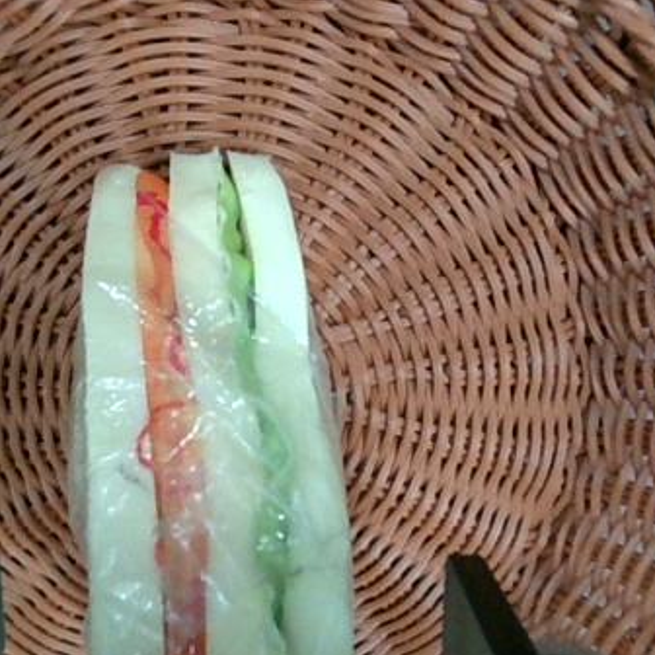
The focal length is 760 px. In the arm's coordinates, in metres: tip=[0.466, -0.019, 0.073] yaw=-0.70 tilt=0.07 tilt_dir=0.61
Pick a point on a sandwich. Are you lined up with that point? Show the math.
Sandwich: pixel (211, 500)
Going straight down, the gripper lands at: (228, 576)
Offset right in the image: about -0.002 m
Offset up in the image: about 0.024 m
Image right, in the arm's axes = (cos(yaw), sin(yaw)) = (cos(-0.70), sin(-0.70)) = (0.765, -0.644)
Image up, in the arm's axes = (-sin(yaw), cos(yaw)) = (0.644, 0.765)
Move = offset right * image right + offset up * image up = -0.002 * (0.765, -0.644) + 0.024 * (0.644, 0.765) = (0.014, 0.020) m
New position = tip + move = (0.466, -0.019) + (0.014, 0.020) = (0.480, 0.001) m
Distance to move = sqrt(0.014^2 + 0.020^2) = 0.024 m
Lined up (within 0.02 m)? 0.024 >= 0.02, so no
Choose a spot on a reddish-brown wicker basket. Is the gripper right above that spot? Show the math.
Reddish-brown wicker basket: pixel (572, 244)
Going straight down, the gripper lands at: (228, 576)
Offset right in the image: about 0.097 m
Offset up in the image: about 0.071 m
Image right, in the arm's axes = (cos(yaw), sin(yaw)) = (cos(-0.70), sin(-0.70)) = (0.765, -0.644)
Image up, in the arm's axes = (-sin(yaw), cos(yaw)) = (0.644, 0.765)
Move = offset right * image right + offset up * image up = 0.097 * (0.765, -0.644) + 0.071 * (0.644, 0.765) = (0.120, -0.008) m
New position = tip + move = (0.466, -0.019) + (0.120, -0.008) = (0.586, -0.027) m
Distance to move = sqrt(0.120^2 + (-0.008)^2) = 0.120 m
Lined up (within 0.02 m)? 0.120 >= 0.02, so no
